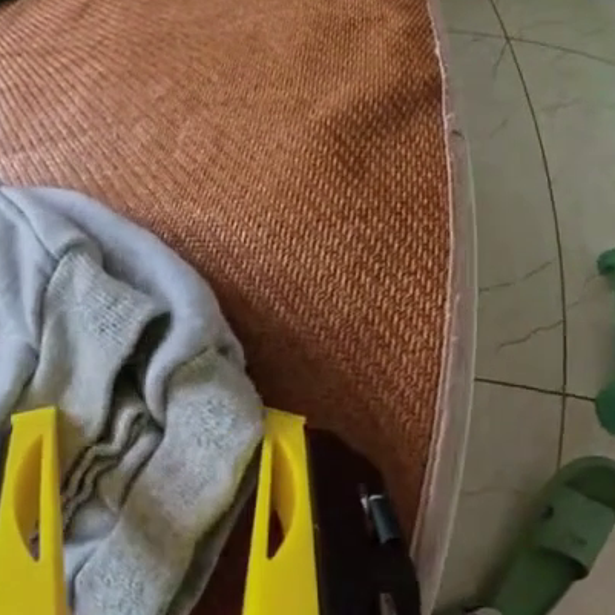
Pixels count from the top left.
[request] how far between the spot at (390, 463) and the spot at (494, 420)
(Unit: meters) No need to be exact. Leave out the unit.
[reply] 0.57
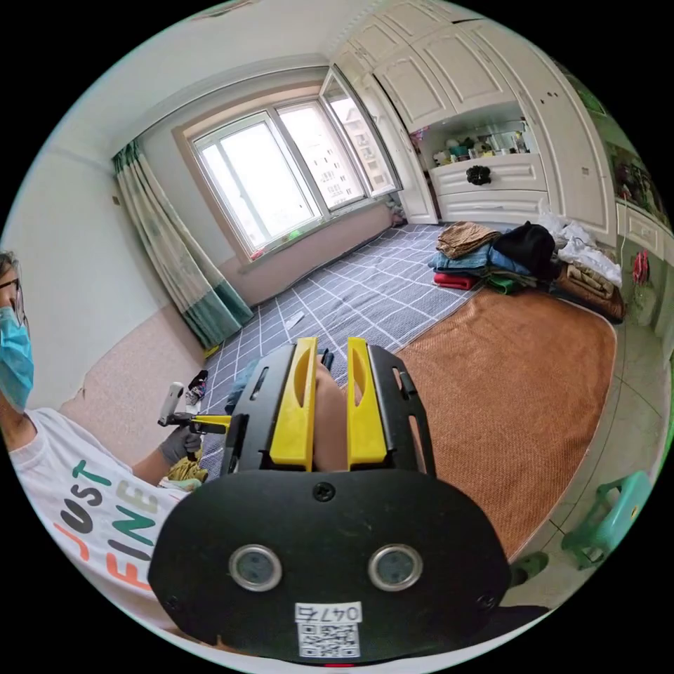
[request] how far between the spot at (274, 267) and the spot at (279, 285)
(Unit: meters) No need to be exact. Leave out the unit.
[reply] 0.18
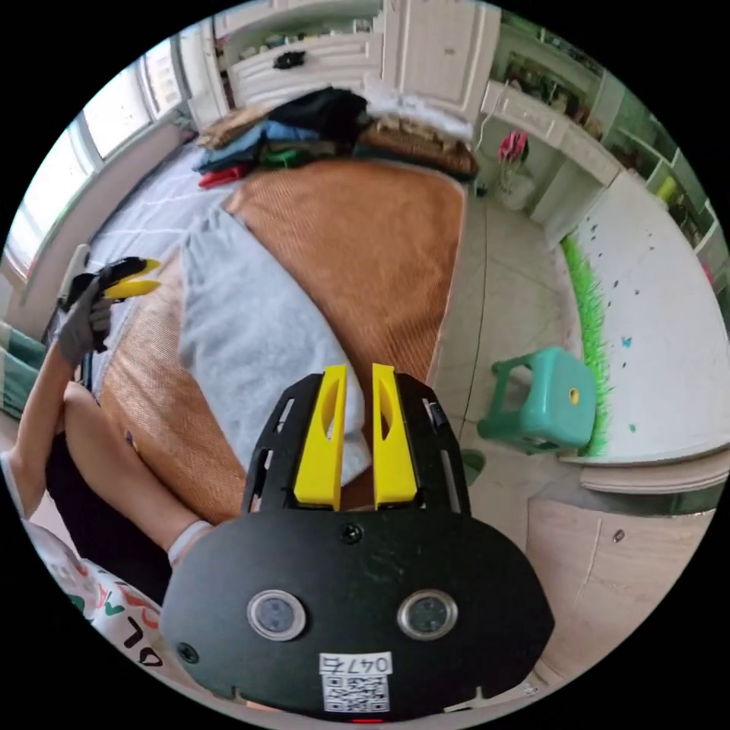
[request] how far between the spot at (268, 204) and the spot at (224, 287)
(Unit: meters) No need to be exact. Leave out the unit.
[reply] 0.28
